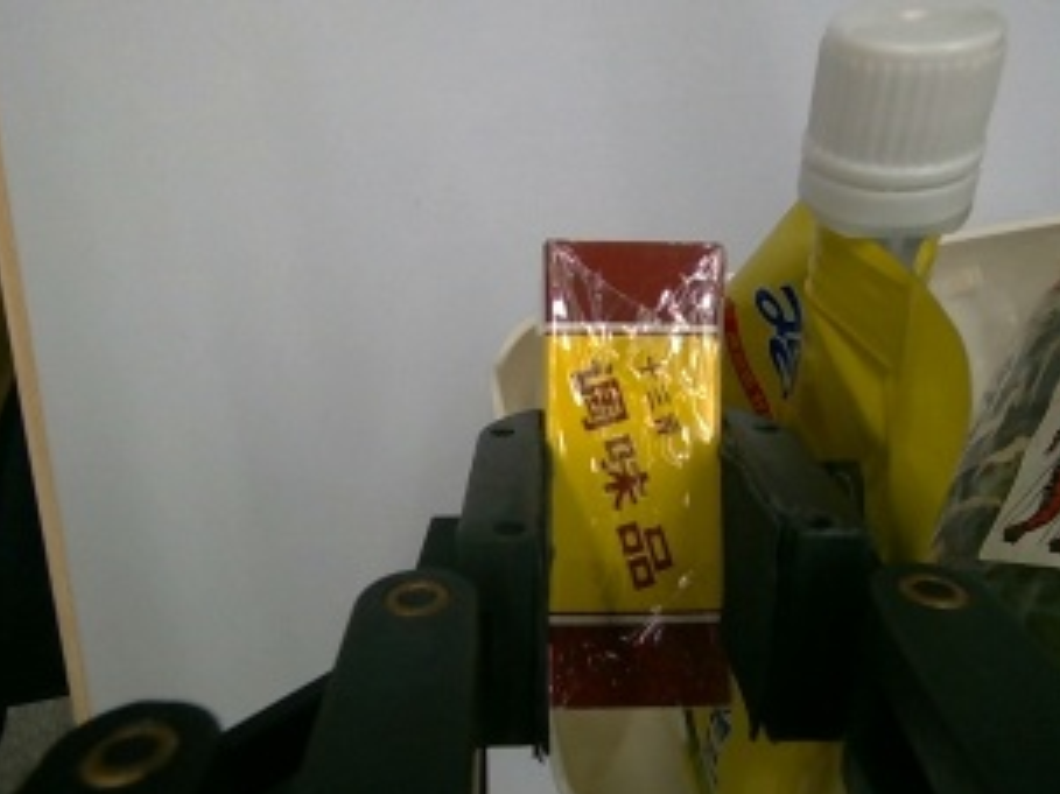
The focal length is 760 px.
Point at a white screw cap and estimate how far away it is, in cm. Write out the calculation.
Position in the image: (893, 117)
Edge pixels: (813, 102), (986, 132)
Apparent size = √((986 − 813)² + (132 − 102)²) = 176 px
Actual size ≈ 2.3 cm
Depth = focal length × actual size ÷ apparent size = 760 × 2.3 ÷ 176 = 9.9 cm
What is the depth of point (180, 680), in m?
0.265
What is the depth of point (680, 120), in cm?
29.9
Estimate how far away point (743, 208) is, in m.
0.299
